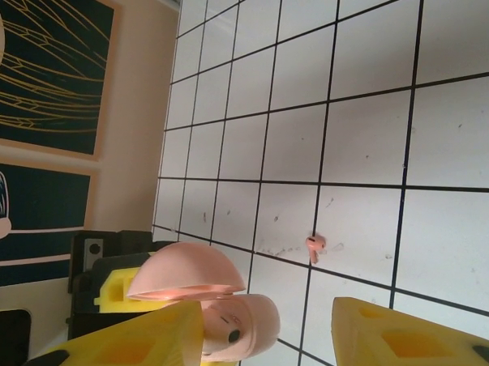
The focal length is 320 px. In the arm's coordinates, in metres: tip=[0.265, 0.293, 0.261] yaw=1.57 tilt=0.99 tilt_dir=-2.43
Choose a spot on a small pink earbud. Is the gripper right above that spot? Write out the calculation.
Small pink earbud: at (316, 243)
Spot straight below the gripper: (477, 282)
Gap right in the picture ≈ -0.151 m
Gap up in the picture ≈ 0.043 m
Picture right, in the arm's axes = (cos(yaw), sin(yaw)) = (cos(1.57), sin(1.57)) = (0.001, 1.000)
Picture up, in the arm's axes = (-sin(yaw), cos(yaw)) = (-1.000, 0.001)
Move = gap right × picture right + gap up × picture up = -0.151 × (0.001, 1.000) + 0.043 × (-1.000, 0.001) = (-0.043, -0.151) m
New position = tip + move = (0.265, 0.293) + (-0.043, -0.151) = (0.222, 0.142) m
Distance to move = √((-0.043)² + (-0.151)²) = 0.157 m
Lined up (within 0.02 m)? 0.157 ≥ 0.02, so no
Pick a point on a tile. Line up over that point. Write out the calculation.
Tile: at (366, 133)
Spot straight below the gripper: (477, 282)
Gap right in the picture ≈ -0.079 m
Gap up in the picture ≈ 0.157 m
Picture right, in the arm's axes = (cos(yaw), sin(yaw)) = (cos(1.57), sin(1.57)) = (0.001, 1.000)
Picture up, in the arm's axes = (-sin(yaw), cos(yaw)) = (-1.000, 0.001)
Move = gap right × picture right + gap up × picture up = -0.079 × (0.001, 1.000) + 0.157 × (-1.000, 0.001) = (-0.157, -0.079) m
New position = tip + move = (0.265, 0.293) + (-0.157, -0.079) = (0.108, 0.214) m
Distance to move = √((-0.157)² + (-0.079)²) = 0.176 m
Lined up already (within 0.02 m)? 0.176 ≥ 0.02, so no
